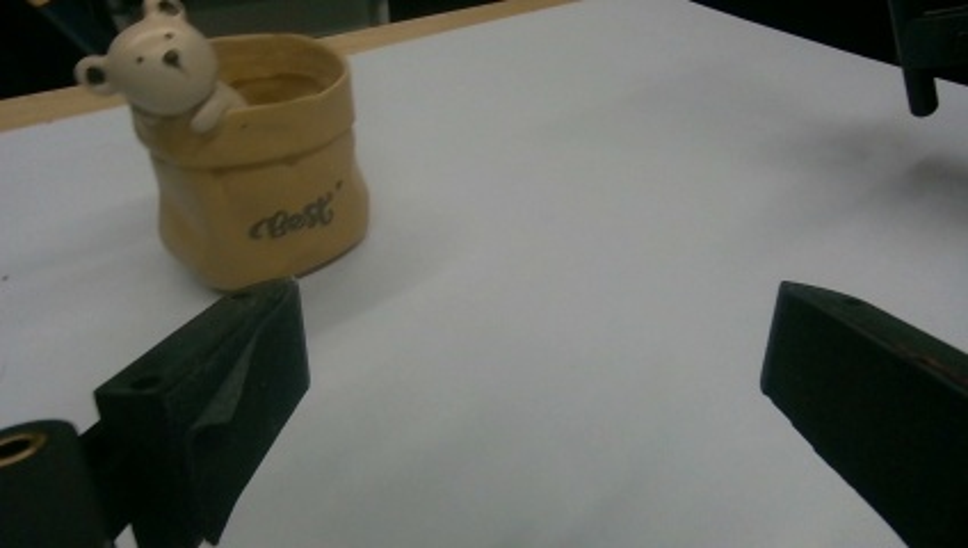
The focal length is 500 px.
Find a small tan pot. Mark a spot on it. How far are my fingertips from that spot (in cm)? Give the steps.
Where the fingertips would meet: at (526, 307), depth ≈ 11.4 cm
Small tan pot: at (263, 211), depth ≈ 18.0 cm
Ahead = object depth - fingertip depth = 18.0 - 11.4 = 6.6 cm
Right of the fingertips ≈ -9.0 cm
Down from the fingertips ≈ -3.1 cm
Distance = √(ahead² + right² + down²) = √(6.6² + (-9.0)² + (-3.1)²) = 11.6 cm
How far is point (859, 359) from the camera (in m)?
0.07
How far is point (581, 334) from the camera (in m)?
0.20
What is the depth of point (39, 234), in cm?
22.1
